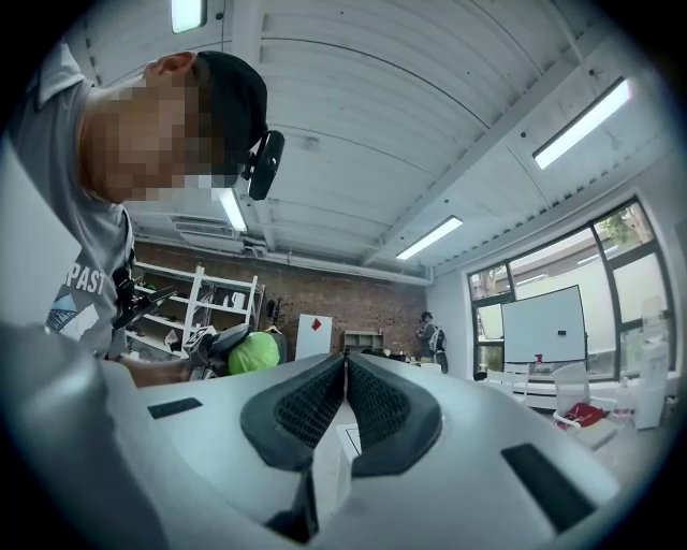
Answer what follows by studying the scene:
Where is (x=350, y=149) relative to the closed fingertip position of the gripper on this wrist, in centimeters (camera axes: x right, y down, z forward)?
(5.7, -120.7, 118.7)

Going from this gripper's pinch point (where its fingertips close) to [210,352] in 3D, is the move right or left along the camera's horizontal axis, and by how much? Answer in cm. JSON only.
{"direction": "left", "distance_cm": 23.2}

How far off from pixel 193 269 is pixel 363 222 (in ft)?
11.241

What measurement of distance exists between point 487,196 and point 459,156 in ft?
2.490

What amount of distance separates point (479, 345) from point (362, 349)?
7.803 feet

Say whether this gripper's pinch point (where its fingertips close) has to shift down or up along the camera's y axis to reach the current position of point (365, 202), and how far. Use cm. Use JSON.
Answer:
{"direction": "up", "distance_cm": 96.4}

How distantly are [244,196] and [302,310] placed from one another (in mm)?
2181

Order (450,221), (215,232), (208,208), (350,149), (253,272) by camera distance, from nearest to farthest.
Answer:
(350,149)
(450,221)
(208,208)
(215,232)
(253,272)

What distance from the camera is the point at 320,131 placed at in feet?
3.708

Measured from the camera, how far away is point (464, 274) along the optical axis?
305.0 centimetres

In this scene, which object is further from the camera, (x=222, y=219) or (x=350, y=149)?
(x=222, y=219)

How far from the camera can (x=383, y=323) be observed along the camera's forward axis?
3403mm

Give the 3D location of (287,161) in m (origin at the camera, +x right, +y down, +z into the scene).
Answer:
(-0.595, -1.159, 1.427)

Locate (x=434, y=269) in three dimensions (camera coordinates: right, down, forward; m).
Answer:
(2.192, -0.131, 3.718)

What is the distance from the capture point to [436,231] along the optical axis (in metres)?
1.785

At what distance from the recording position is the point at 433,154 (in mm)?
1209

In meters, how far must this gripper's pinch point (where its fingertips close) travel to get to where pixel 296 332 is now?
3.088

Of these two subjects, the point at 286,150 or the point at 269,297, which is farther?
the point at 269,297

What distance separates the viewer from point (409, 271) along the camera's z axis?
3.997 metres

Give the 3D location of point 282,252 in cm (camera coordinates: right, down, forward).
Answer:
(-131.3, -45.2, 329.5)

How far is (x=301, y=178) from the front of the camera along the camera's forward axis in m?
1.645

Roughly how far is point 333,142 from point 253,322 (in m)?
2.907

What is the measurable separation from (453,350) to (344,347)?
7.444 feet

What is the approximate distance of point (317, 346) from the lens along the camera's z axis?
7.750ft

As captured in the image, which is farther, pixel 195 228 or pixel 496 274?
pixel 496 274

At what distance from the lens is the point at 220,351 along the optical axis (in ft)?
0.734

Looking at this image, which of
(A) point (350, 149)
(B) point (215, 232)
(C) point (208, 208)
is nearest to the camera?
(A) point (350, 149)
